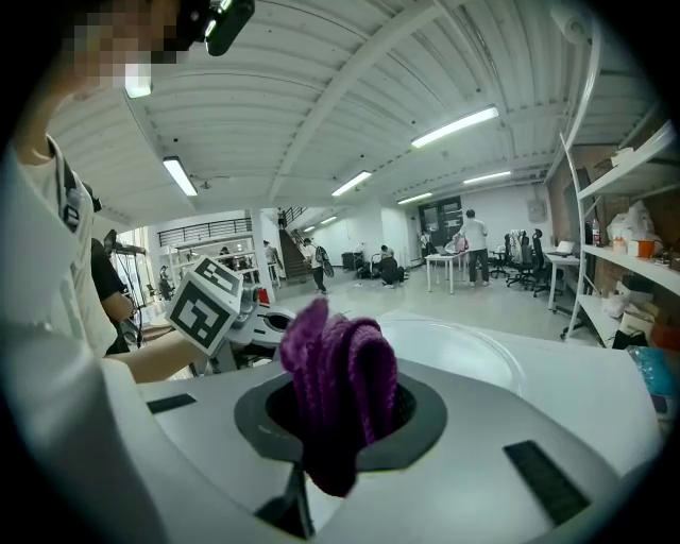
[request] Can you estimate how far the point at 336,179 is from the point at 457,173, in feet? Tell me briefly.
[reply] Best guess: 11.0 ft.
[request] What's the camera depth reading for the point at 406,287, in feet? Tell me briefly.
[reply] Estimated at 12.7 ft.
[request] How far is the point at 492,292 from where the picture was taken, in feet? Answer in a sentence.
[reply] The point at 492,292 sits about 8.3 ft away.
